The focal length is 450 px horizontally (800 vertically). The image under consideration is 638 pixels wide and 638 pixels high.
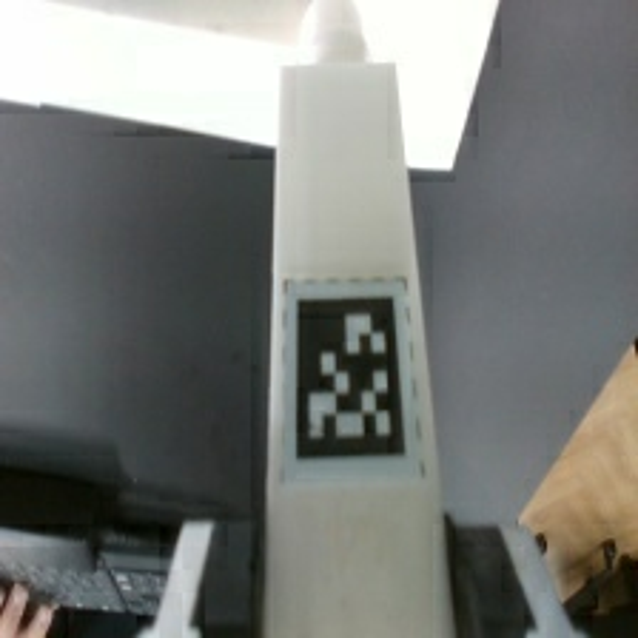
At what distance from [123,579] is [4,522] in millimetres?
135

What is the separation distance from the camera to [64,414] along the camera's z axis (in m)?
0.365

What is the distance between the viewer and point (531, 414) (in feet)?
1.153

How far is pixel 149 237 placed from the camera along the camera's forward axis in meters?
0.267

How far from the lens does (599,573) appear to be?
8.666 feet

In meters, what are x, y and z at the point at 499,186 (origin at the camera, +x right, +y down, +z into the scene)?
(0.095, -0.039, 0.243)

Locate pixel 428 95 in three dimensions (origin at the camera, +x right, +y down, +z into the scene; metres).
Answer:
(0.042, -0.049, 0.180)

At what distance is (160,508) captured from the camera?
1.475 ft

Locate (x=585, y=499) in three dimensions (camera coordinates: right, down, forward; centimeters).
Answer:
(131.1, 52.4, 226.2)

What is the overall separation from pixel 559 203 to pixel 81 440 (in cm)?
37.5

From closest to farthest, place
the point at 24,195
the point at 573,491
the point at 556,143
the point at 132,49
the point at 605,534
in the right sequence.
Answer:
the point at 132,49 → the point at 556,143 → the point at 24,195 → the point at 573,491 → the point at 605,534

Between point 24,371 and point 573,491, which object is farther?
point 573,491

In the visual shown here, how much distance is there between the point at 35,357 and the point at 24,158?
4.75 inches

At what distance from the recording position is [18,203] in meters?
0.256

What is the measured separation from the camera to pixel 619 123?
0.223m

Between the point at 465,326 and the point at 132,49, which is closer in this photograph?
the point at 132,49

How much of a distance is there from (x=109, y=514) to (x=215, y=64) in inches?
14.59

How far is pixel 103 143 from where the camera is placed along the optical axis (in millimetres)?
235

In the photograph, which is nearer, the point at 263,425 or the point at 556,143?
the point at 556,143

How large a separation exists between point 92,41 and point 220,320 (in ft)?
0.480

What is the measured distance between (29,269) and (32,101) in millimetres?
123

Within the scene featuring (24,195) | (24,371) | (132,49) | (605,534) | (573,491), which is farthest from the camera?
(605,534)

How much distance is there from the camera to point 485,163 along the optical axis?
0.236 metres
